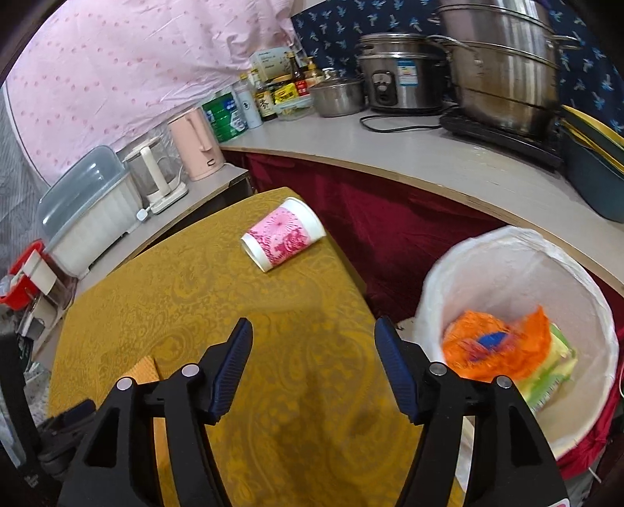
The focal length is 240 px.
Pixel x=329, y=213 or the white-lined bin near x=518, y=268: which one is nearer the camera?
=> white-lined bin near x=518, y=268
Please determine how far apart the pink paper cup near x=282, y=240 and the white-lined bin near x=518, y=268 are. [cm] Number only.
=> 30.6
Give an estimate of the distance between pixel x=510, y=338 and pixel x=329, y=213. [cm] Number only.
=> 58.0
Distance of the pink paper cup near x=282, y=240 from the lens? [cm] Number only.
=> 27.4
depth of pixel x=211, y=236
[cm] Number only.
=> 39.3
Could you estimate how far pixel x=452, y=430 is from the camera? [cm] Number only.
=> 4.6
Looking at this photo, what's the depth of pixel x=510, y=338? [cm] Number only.
=> 18.4
